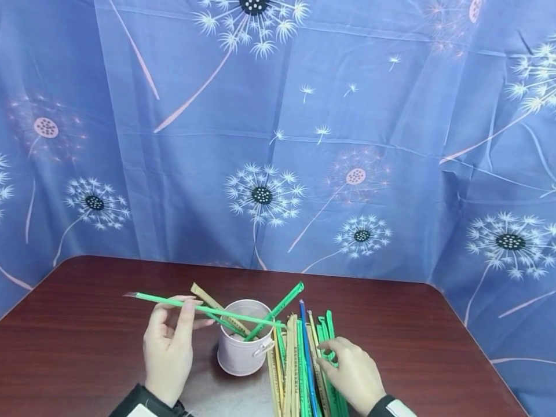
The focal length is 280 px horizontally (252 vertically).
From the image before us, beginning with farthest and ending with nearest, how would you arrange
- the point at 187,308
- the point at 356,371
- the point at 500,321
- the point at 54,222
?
the point at 54,222 → the point at 500,321 → the point at 356,371 → the point at 187,308

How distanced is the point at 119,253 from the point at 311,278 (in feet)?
1.639

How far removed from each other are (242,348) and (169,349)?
167 mm

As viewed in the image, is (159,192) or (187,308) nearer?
(187,308)

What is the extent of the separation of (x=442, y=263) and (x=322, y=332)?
38.9cm

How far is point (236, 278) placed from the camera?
2.309 feet

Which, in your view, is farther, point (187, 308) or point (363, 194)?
point (363, 194)

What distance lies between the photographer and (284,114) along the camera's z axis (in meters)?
0.494

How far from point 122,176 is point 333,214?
1.513ft

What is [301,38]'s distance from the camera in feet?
1.404

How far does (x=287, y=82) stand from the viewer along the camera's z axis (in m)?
0.465

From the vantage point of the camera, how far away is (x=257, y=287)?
662 millimetres

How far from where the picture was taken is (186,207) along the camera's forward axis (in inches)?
24.13

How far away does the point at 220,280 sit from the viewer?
2.240 feet

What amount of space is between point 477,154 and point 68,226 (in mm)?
913

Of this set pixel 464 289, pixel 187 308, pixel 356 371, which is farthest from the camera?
pixel 464 289

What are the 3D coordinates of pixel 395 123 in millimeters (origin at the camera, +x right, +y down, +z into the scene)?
(224, -179, 520)

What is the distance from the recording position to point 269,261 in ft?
2.388

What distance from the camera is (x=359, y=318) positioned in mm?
640

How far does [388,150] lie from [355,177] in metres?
0.087

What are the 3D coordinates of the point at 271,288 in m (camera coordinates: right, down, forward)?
(-0.014, 0.211, 0.659)

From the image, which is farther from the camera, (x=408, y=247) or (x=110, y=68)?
(x=408, y=247)

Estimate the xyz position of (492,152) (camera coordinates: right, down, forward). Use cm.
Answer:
(42.9, -12.4, 53.9)
